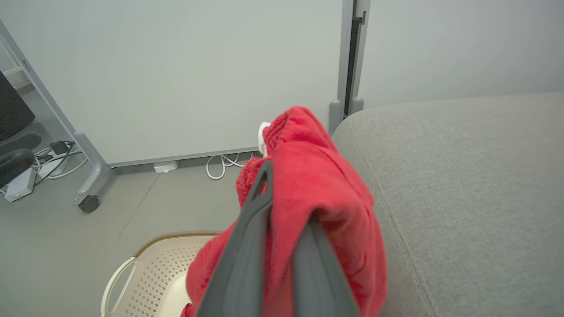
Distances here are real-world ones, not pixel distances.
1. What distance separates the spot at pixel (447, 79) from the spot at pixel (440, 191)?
~66.1 centimeters
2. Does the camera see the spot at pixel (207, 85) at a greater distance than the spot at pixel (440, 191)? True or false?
true
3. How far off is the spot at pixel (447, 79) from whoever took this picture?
~71.5 centimeters
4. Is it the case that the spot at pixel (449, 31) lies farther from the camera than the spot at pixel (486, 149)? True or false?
true
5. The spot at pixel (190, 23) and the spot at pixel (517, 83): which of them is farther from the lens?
the spot at pixel (517, 83)
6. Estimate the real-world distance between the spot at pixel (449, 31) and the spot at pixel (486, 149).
~53.2 centimeters
